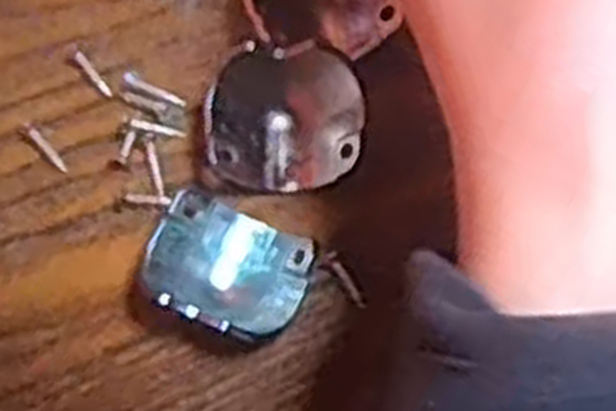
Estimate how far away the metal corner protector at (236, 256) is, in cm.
27.0
